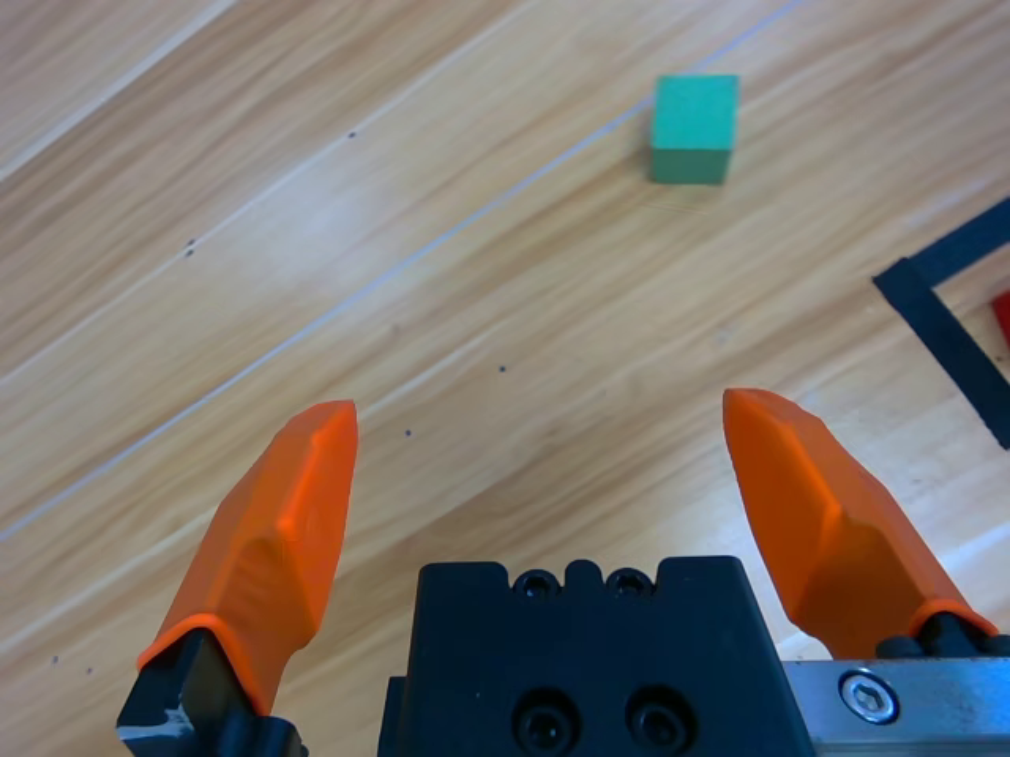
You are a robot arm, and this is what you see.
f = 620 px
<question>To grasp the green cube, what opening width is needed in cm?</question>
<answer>4.1 centimeters</answer>
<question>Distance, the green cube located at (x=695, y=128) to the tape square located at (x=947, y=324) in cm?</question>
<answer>15.9 centimeters</answer>
